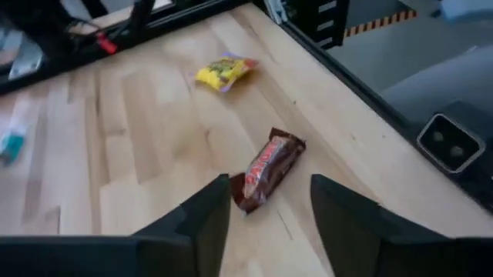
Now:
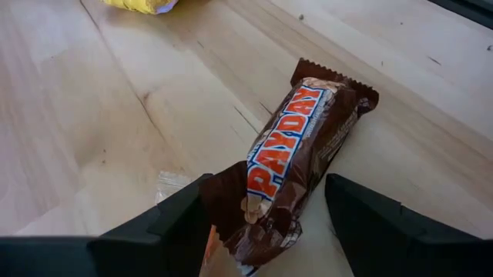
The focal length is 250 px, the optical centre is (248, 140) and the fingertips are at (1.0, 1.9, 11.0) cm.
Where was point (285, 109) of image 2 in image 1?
[264, 149]
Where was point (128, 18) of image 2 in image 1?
[205, 88]
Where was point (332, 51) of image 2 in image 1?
[301, 121]
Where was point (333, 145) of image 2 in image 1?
[282, 165]
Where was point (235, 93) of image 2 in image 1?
[249, 137]
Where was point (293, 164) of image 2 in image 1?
[262, 174]
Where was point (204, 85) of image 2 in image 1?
[236, 130]
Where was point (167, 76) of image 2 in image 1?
[219, 123]
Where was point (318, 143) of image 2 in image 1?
[274, 166]
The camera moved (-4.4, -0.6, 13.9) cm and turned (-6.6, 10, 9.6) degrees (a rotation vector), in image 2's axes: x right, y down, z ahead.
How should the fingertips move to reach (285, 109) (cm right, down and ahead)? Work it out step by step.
Match in image 1: (264, 149)
Lens distortion: small
Corrected for the turn = (264, 149) rotated by (6.6, -10, -9.6) degrees = (219, 121)
Disparity in x = 219 - 285 = -66 px
Pixels from centre = 219 - 248 = -29 px
Depth = (focal length · move right - pixels from centre · move ahead) / disparity = (250 · (-4.4) - (-29) · 13.9) / (-66) = (-1100 - (-403.1)) / (-66) = -696.9 / (-66) = 10.6 cm
Right of the camera = (x - centre x) · depth / focal length = (285 - 248) · 10.6 / 250 = 1.6 cm
Down from the camera = (y - centre y) · depth / focal length = (109 - 140) · 10.6 / 250 = -1.3 cm
From the fingertips = (right, down, depth) - fingertips = (1.6, -1.3, 10.6) - (1.0, 1.9, 11.0) = (0.6, -3.2, -0.4) cm
Would closing now pinch that exact spot? no
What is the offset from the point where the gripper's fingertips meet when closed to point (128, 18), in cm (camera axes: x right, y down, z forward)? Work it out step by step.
Match in image 1: (205, 88)
Lens distortion: small
Corrected for the turn = (205, 88) rotated by (6.6, -10, -9.6) degrees = (145, 66)
Disparity in y = 66 - 18 = 48 px
Pixels from centre = 66 - 140 = -74 px
Depth = (focal length · move down - pixels from centre · move ahead) / disparity = (250 · (-0.6) - (-74) · 13.9) / 48 = (-150 - (-1028.6)) / 48 = 878.6 / 48 = 18.3 cm
Right of the camera = (x - centre x) · depth / focal length = (128 - 248) · 18.3 / 250 = -8.8 cm
Down from the camera = (y - centre y) · depth / focal length = (18 - 140) · 18.3 / 250 = -8.9 cm
From the fingertips = (right, down, depth) - fingertips = (-8.8, -8.9, 18.3) - (1.0, 1.9, 11.0) = (-9.8, -10.8, 7.3) cm
Would closing now pinch that exact spot? no
